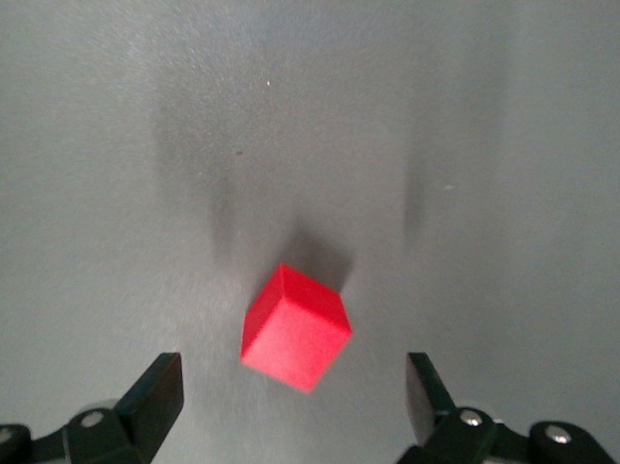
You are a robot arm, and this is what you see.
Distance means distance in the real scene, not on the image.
What's the spatial distance between the point at column 80, row 459 and the point at column 33, row 276? Tell me briefly.

approx 13.3 centimetres

Who's closer to the camera, the point at column 427, row 247 or the point at column 281, row 28? Tell me briefly.

The closer one is the point at column 281, row 28.

From the camera's point of view, how much farther is the point at column 63, row 320 than the point at column 80, row 459? Tell me briefly.

The gap is 10.9 centimetres.

Depth estimate for the point at column 33, row 276, please. Tell me briefly.

I'd say 19.2 centimetres.

Please compute the straight-line distance between the point at column 195, row 322 and the point at column 63, row 320. Tell me briefly.

~6.2 centimetres

Tell me the distance from the camera to the point at column 531, row 419. Tell me briefly.

The depth is 23.4 centimetres.

